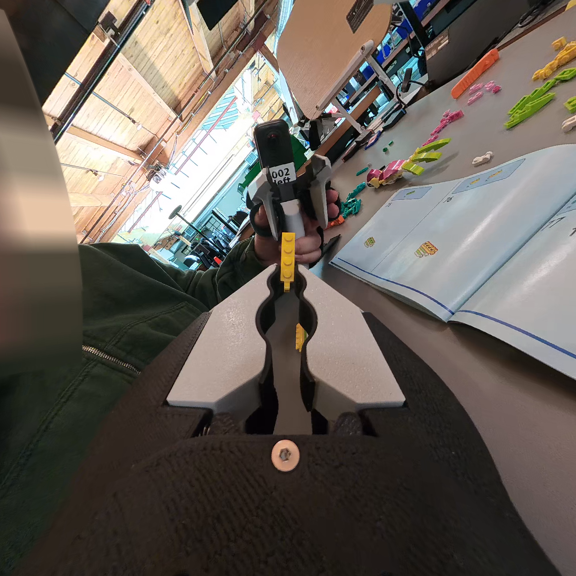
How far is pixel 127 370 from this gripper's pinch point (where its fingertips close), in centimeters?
22.1

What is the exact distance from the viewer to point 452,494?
45 mm

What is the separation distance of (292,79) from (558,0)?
0.612 meters

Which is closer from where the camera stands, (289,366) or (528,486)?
(528,486)

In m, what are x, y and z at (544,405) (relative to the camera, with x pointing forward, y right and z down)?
(0.090, 0.096, 0.044)

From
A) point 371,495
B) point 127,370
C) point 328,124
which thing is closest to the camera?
point 371,495

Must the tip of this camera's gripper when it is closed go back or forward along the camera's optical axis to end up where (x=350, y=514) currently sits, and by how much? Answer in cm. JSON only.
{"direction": "back", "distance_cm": 11.1}

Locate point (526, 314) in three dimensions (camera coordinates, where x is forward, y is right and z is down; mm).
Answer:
(101, 99, 11)

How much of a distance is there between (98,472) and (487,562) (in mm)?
73

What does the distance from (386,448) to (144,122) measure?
21.172 ft

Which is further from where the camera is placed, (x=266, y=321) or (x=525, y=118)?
(x=525, y=118)

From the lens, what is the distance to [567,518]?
71 mm

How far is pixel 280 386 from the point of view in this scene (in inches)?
8.89

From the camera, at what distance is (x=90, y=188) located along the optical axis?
4.683 metres

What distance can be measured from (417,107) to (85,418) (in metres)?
0.750

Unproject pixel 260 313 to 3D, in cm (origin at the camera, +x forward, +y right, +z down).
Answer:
(9.7, -1.1, 1.0)

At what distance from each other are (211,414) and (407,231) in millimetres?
233

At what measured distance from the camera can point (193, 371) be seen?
72mm

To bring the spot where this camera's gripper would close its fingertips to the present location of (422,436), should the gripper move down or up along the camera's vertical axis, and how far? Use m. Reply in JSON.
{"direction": "down", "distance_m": 0.049}

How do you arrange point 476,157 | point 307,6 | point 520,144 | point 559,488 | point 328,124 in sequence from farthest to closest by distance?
point 328,124
point 307,6
point 476,157
point 520,144
point 559,488

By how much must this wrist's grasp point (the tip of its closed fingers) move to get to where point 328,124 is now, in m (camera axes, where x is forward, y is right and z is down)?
(0.788, 0.158, -0.625)

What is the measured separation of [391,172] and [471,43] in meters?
0.449

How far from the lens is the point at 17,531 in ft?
0.522

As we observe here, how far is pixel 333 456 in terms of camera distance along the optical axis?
0.050m

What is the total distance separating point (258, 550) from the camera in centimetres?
3.9

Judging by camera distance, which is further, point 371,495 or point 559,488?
point 559,488

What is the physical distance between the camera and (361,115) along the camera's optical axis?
3.020ft
